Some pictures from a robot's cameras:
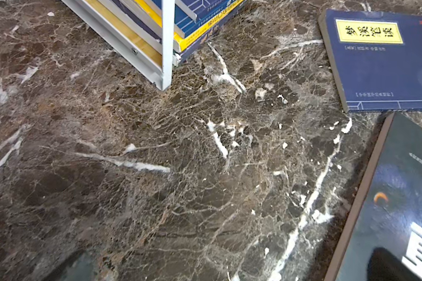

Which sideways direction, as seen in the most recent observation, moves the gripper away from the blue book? left
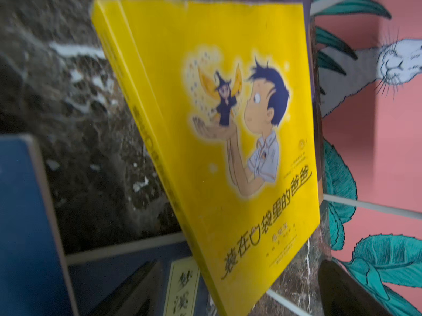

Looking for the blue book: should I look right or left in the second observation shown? left
